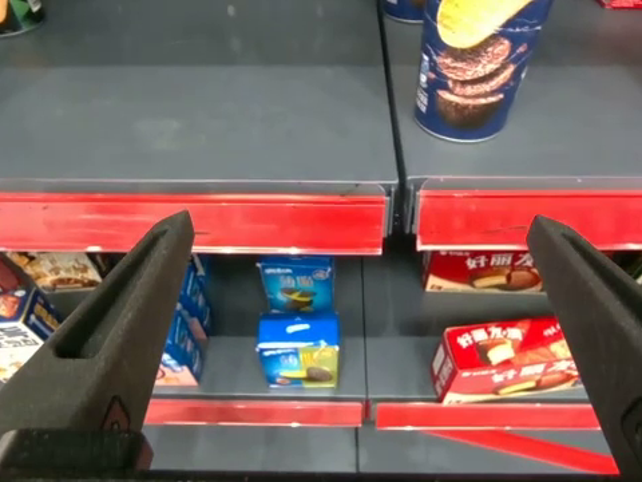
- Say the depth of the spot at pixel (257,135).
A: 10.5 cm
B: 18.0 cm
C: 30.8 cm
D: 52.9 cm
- C
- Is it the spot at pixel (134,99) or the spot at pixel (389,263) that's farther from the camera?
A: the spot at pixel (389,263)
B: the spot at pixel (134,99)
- A
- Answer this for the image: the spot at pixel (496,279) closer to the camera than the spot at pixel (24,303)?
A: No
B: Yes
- A
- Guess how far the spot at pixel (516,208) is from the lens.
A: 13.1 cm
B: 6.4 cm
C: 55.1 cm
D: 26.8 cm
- D
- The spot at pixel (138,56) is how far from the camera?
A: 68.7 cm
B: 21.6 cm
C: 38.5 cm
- C
